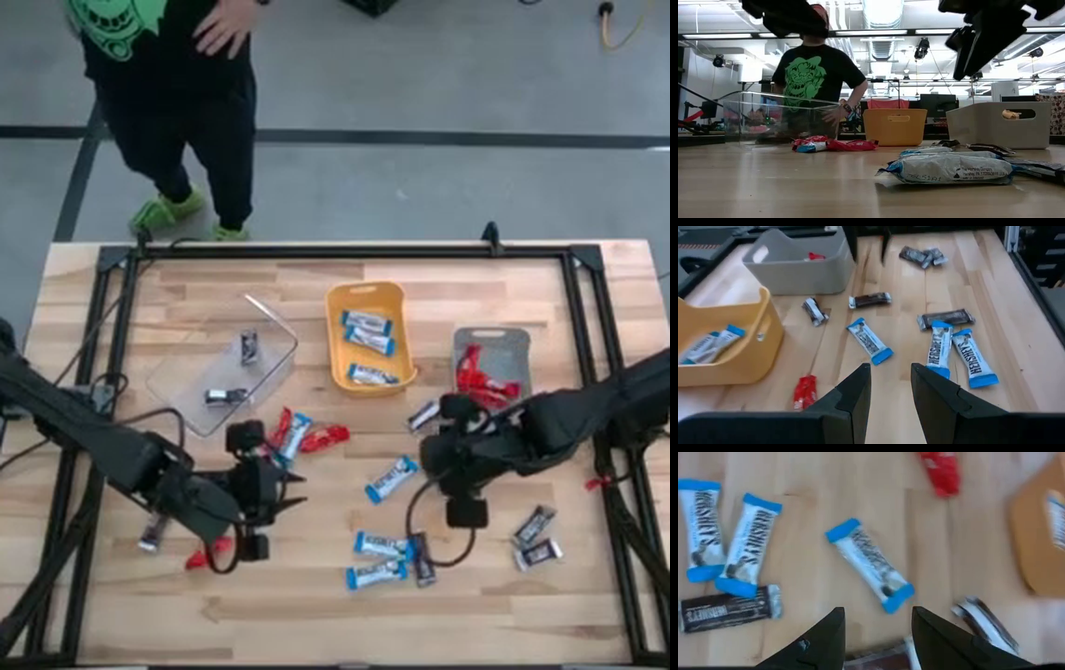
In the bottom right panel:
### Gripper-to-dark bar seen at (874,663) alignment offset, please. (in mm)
0 mm left / 82 mm down

